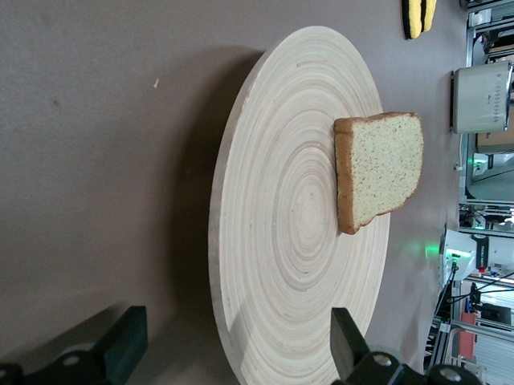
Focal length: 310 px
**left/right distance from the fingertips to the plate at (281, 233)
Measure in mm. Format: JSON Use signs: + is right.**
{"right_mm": 27}

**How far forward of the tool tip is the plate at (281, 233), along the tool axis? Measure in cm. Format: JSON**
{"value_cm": 7.6}

